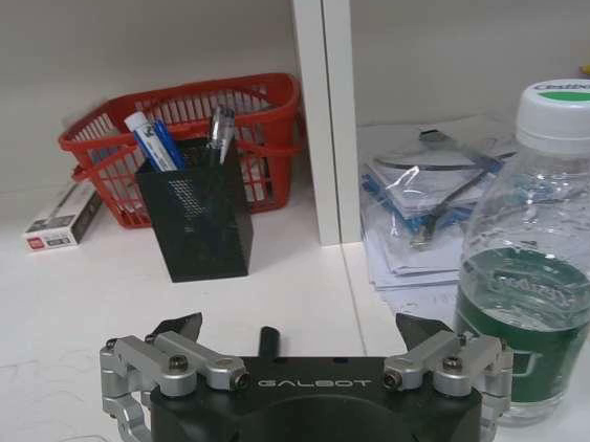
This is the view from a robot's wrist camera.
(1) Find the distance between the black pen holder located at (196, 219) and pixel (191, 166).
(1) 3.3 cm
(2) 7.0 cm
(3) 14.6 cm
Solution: 2
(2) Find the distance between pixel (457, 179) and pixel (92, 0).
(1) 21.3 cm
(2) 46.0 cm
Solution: 2
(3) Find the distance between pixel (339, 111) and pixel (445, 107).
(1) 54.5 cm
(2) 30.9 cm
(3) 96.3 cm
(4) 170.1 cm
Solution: 2
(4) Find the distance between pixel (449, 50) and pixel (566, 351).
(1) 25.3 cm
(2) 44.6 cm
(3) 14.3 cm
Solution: 2
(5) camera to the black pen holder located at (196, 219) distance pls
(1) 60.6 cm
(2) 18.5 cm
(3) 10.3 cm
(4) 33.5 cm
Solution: 4
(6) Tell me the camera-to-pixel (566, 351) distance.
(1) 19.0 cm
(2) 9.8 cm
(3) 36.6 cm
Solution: 1
